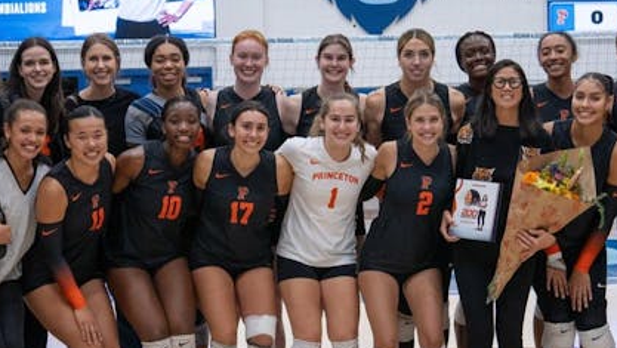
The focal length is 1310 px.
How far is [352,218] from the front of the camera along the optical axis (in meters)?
5.63

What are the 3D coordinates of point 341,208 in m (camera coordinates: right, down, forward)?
(0.14, 0.15, 5.57)

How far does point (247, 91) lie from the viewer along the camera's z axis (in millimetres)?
6012

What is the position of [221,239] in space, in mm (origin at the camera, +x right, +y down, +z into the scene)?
(-367, 276, 5537)

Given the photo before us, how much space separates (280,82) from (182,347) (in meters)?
11.0

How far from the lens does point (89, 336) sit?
532cm

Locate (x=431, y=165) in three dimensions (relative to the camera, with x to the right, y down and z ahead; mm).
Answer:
(520, -37, 5526)

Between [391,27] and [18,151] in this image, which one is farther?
[391,27]

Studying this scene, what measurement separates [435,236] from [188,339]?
1.13 meters

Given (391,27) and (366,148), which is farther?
(391,27)

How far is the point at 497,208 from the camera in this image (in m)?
5.40

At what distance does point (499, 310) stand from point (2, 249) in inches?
80.3

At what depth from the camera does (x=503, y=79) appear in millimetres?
5404

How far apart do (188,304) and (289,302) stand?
16.8 inches

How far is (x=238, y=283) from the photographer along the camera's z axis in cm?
557

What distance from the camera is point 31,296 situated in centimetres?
536

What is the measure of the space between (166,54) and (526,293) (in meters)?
1.89

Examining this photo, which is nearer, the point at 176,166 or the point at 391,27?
the point at 176,166

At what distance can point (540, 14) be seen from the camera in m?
17.8

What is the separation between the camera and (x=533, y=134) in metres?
5.46

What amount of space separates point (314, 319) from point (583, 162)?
4.29 feet
